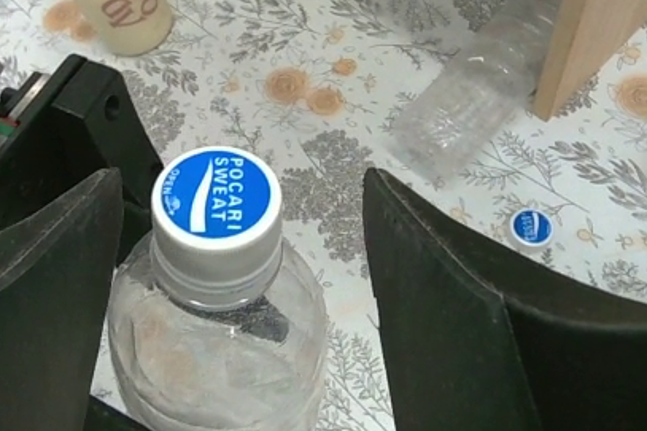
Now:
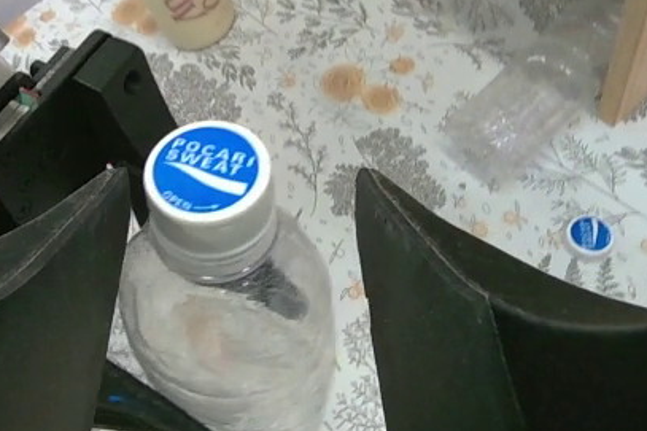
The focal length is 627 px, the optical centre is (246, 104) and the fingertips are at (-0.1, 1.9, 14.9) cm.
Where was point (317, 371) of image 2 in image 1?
[312, 395]
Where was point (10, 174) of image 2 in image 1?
out of view
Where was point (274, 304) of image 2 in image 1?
[272, 331]
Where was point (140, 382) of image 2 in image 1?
[130, 419]
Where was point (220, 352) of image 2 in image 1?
[216, 382]
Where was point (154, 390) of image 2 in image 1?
[146, 426]
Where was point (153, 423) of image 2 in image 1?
out of view
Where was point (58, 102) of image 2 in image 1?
[35, 130]
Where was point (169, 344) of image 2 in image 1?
[162, 375]
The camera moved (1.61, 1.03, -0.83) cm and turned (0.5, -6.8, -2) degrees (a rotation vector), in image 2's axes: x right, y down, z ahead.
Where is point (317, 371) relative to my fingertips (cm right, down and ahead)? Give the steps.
Match in image 1: (312, 395)
Lens distortion: small
Without the rotation = (312, 395) rotated by (-0.5, 6.8, 2) degrees = (378, 411)
Shift in x = 378 − 317 = 61 px
Pixels from centre = 378 − 246 = 132 px
Depth = (focal length × move right − pixels from centre × move ahead) / shift = (627 × 1.61 − 132 × (-0.83)) / 61 = (1009.47 − (-109.56)) / 61 = 1119.03 / 61 = 18.3 cm
Right of the camera = (x − centre x) × depth / focal length = (317 − 246) × 18.3 / 627 = 2.1 cm
Down from the camera = (y − centre y) × depth / focal length = (371 − 104) × 18.3 / 627 = 7.8 cm
From the fingertips = (right, down, depth) − fingertips = (2.1, 7.8, 18.3) − (-0.1, 1.9, 14.9) = (2.2, 5.9, 3.4) cm
Between the fingers? no
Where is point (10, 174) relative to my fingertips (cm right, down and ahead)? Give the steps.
Match in image 1: out of view, so can't triangulate
Estimated depth ≈ 18.0 cm
Right of the camera = (x − centre x) × depth / focal length = (10 − 246) × 18.0 / 627 = -6.8 cm
Down from the camera = (y − centre y) × depth / focal length = (174 − 104) × 18.0 / 627 = 2.0 cm
From the fingertips = (right, down, depth) − fingertips = (-6.8, 2.0, 18.0) − (-0.1, 1.9, 14.9) = (-6.7, 0.1, 3.1) cm
Between the fingers? no
